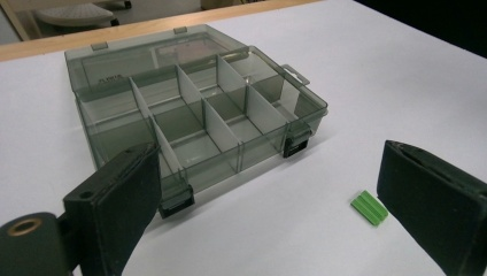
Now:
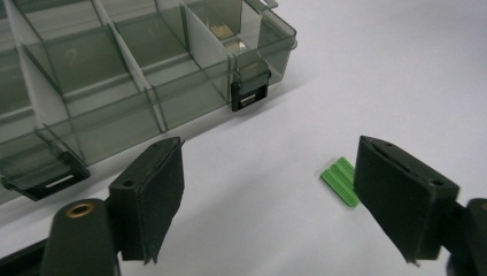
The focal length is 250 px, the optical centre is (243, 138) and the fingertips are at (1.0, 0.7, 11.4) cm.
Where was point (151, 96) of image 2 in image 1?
[240, 149]
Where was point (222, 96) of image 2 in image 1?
[274, 147]
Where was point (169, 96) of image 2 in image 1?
[249, 148]
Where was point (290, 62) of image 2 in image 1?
[321, 123]
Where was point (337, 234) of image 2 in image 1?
[367, 244]
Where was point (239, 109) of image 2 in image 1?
[288, 156]
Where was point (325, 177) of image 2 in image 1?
[354, 204]
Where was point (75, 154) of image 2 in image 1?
[191, 187]
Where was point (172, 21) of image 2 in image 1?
[237, 95]
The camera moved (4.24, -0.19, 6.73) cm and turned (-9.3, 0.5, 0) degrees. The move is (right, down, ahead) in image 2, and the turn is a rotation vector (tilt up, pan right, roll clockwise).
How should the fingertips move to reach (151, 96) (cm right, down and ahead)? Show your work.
In image 1: (240, 149)
Lens distortion: small
Corrected for the turn = (240, 149) rotated by (9.3, -0.5, 0) degrees = (238, 108)
Parallax in x = 238 − 151 = 87 px
Pixels from centre = 238 − 243 = -5 px
Depth = (focal length × move right − pixels from centre × move ahead) / parallax = (250 × 4.24 − (-5) × 6.73) / 87 = (1060 − (-33.65)) / 87 = 1093.65 / 87 = 12.6 cm
Right of the camera = (x − centre x) × depth / focal length = (151 − 243) × 12.6 / 250 = -4.6 cm
Down from the camera = (y − centre y) × depth / focal length = (96 − 138) × 12.6 / 250 = -2.1 cm
Offset = (right, down, depth) − fingertips = (-4.6, -2.1, 12.6) − (1.0, 0.7, 11.4) = (-5.6, -2.8, 1.2) cm
Between the fingers? no
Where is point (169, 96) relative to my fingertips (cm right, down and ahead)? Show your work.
In image 1: (249, 148)
Lens distortion: small
Corrected for the turn = (249, 148) rotated by (9.3, -0.5, 0) degrees = (247, 107)
Parallax in x = 247 − 169 = 78 px
Pixels from centre = 247 − 243 = 4 px
Depth = (focal length × move right − pixels from centre × move ahead) / parallax = (250 × 4.24 − 4 × 6.73) / 78 = (1060 − 26.92) / 78 = 1033.08 / 78 = 13.2 cm
Right of the camera = (x − centre x) × depth / focal length = (169 − 243) × 13.2 / 250 = -3.9 cm
Down from the camera = (y − centre y) × depth / focal length = (96 − 138) × 13.2 / 250 = -2.2 cm
Offset = (right, down, depth) − fingertips = (-3.9, -2.2, 13.2) − (1.0, 0.7, 11.4) = (-4.9, -2.9, 1.8) cm
Between the fingers? no
